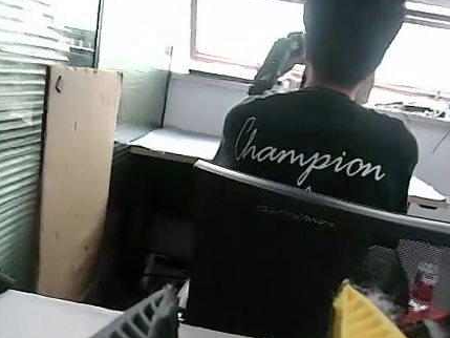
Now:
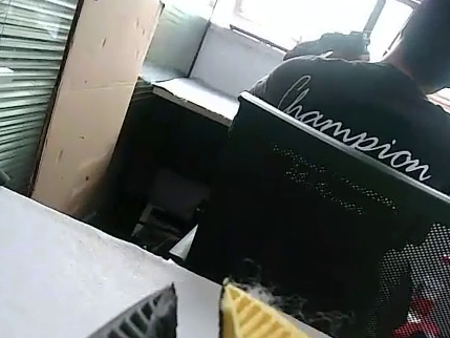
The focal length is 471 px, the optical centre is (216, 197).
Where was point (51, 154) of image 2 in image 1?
[49, 237]
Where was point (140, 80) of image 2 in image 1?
[116, 144]
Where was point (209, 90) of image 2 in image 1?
[183, 135]
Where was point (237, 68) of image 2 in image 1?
[205, 107]
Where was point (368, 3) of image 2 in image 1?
hidden
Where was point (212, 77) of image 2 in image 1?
[183, 121]
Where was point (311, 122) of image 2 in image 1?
[267, 157]
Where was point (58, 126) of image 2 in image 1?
[49, 211]
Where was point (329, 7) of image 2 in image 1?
[277, 31]
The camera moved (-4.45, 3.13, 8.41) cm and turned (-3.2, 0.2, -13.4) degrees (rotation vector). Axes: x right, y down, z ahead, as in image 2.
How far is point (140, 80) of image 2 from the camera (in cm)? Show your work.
In image 1: (116, 144)
Lens distortion: small
Corrected for the turn = (116, 144) rotated by (3.2, -0.2, 13.4) degrees = (132, 95)
Disparity in y = 95 - 80 = 15 px
Pixels from centre = 95 - 197 = -102 px
Depth = (focal length * move down - pixels from centre * move ahead) / disparity = (471 * 3.13 - (-102) * 8.41) / 15 = (1474.23 - (-857.82)) / 15 = 2332.05 / 15 = 155.5 cm
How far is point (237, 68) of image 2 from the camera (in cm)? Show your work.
In image 1: (205, 107)
Lens distortion: small
Corrected for the turn = (205, 107) rotated by (3.2, -0.2, 13.4) degrees = (228, 79)
Disparity in y = 79 - 68 = 11 px
Pixels from centre = 79 - 197 = -118 px
Depth = (focal length * move down - pixels from centre * move ahead) / disparity = (471 * 3.13 - (-118) * 8.41) / 11 = (1474.23 - (-992.38)) / 11 = 2466.61 / 11 = 224.2 cm
